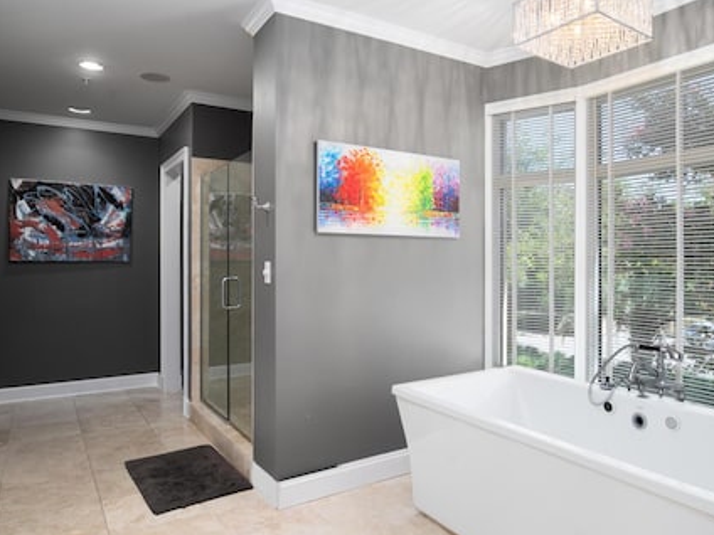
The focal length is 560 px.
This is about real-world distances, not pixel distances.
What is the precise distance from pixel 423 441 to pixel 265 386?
0.95 m

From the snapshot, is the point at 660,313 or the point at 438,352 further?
the point at 438,352

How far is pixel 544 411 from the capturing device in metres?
2.97

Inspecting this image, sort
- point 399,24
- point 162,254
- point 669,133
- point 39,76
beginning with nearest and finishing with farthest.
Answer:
point 669,133, point 399,24, point 39,76, point 162,254

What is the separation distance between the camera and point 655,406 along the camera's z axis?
2467mm

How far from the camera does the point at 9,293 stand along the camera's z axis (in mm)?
5237

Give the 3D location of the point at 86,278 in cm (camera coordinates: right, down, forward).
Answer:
(-255, 10, 551)

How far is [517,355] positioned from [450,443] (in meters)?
1.30

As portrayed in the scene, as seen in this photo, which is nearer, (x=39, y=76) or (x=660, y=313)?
(x=660, y=313)

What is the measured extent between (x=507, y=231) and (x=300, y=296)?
150 centimetres

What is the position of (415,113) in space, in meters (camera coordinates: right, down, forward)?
(0.36, -0.95, 3.40)

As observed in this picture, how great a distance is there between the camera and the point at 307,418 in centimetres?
306

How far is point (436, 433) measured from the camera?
254cm

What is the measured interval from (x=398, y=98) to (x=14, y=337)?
4169 millimetres

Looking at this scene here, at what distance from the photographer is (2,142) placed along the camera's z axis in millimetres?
5219

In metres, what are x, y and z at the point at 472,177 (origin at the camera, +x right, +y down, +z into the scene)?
(0.77, -0.60, 3.65)

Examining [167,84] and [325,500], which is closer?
[325,500]

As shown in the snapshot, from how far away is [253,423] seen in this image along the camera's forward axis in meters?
3.31

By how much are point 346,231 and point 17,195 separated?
3.64 m

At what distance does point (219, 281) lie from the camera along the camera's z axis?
13.9 ft

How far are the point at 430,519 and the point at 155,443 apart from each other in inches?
87.5

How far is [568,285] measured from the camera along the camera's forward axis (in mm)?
3246

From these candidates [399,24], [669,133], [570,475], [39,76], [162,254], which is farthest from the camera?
[162,254]
